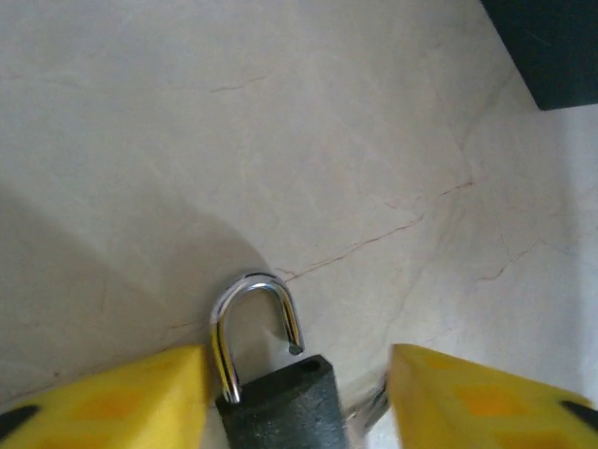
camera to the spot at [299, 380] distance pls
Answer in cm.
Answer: I'd say 9.9 cm.
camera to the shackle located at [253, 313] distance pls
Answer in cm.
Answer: I'd say 10.3 cm.
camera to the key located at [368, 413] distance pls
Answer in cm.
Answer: I'd say 13.6 cm.
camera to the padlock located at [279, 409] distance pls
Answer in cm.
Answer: I'd say 9.3 cm.
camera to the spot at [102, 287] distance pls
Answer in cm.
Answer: I'd say 7.9 cm.
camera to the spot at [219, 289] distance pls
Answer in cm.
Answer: I'd say 9.6 cm.
